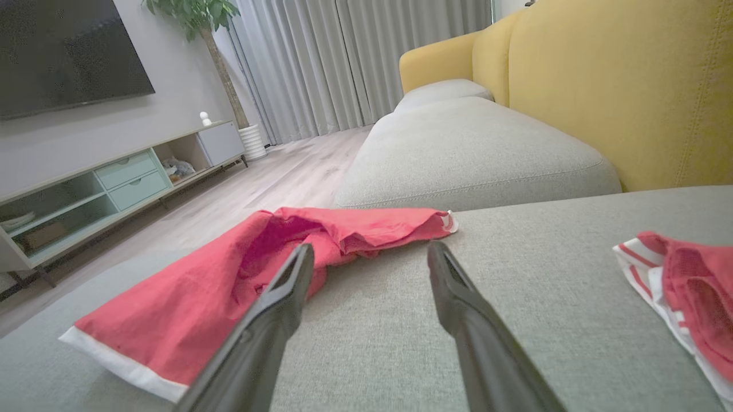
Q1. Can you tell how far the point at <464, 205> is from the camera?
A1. 0.53 m, roughly.

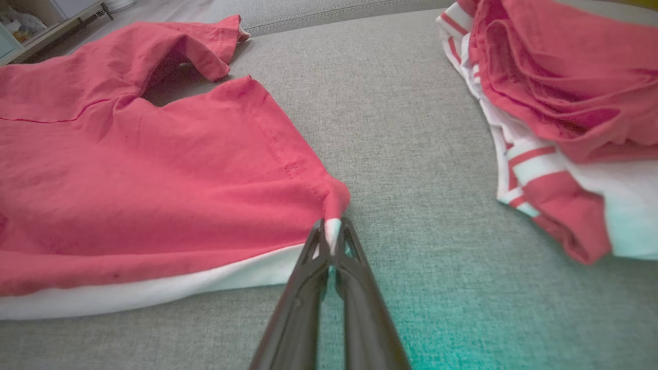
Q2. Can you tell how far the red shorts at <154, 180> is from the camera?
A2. 0.13 m, roughly.

